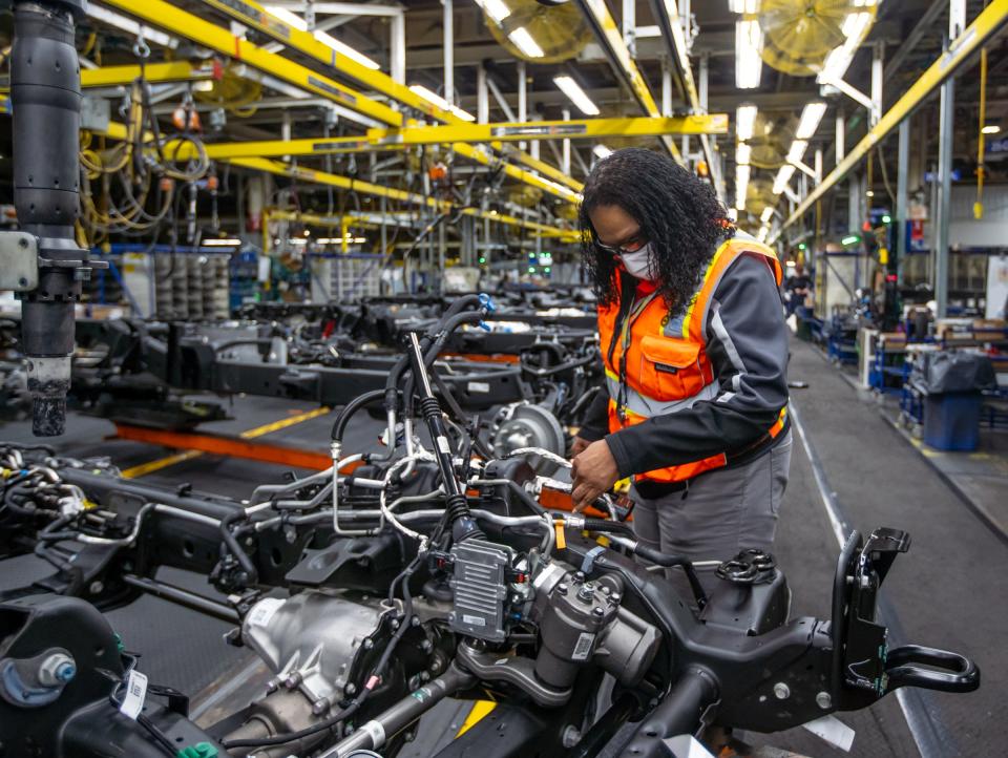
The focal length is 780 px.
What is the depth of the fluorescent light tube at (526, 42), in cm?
597.3
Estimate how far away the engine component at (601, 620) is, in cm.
162.3
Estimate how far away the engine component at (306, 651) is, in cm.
193.9
